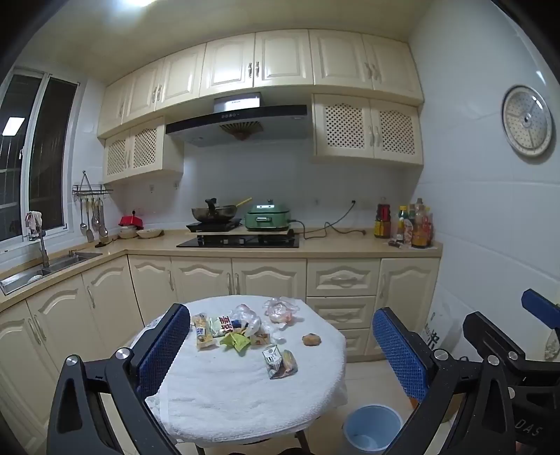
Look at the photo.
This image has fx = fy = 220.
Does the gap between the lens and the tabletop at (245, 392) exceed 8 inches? yes
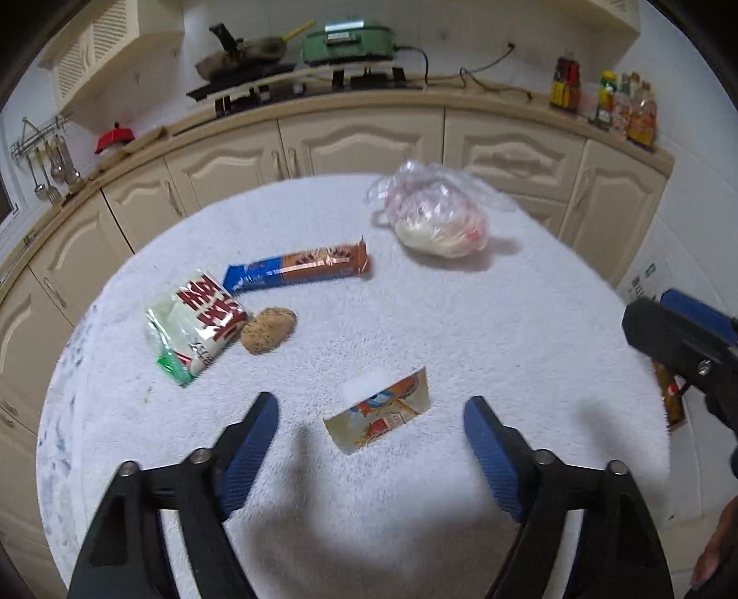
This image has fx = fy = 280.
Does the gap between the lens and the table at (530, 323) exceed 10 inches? no
